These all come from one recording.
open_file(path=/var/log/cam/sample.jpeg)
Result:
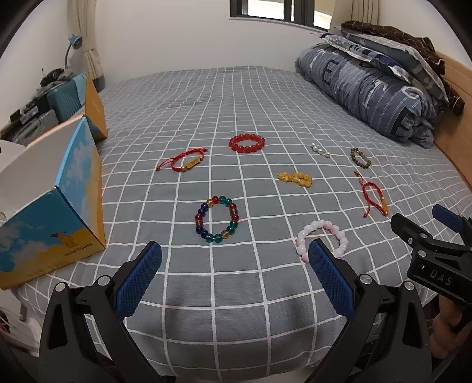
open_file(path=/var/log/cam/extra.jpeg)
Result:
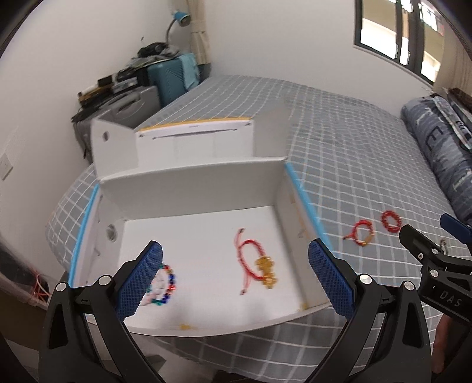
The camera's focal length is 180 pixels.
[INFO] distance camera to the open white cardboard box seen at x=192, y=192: 31.7 cm
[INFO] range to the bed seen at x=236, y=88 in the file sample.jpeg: 78.0 cm
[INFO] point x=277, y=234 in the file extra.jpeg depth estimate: 33.5 cm
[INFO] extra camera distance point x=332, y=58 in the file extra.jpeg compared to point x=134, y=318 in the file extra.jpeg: 55.9 cm
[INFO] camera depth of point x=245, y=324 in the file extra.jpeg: 22.5 cm
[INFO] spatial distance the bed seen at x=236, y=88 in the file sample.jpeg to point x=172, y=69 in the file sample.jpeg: 58.6 cm
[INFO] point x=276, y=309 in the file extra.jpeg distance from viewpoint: 24.0 cm
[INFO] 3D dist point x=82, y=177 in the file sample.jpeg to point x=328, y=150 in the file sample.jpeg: 46.9 cm
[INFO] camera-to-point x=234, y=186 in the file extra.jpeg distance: 32.5 cm
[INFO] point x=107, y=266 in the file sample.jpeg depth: 17.0 cm
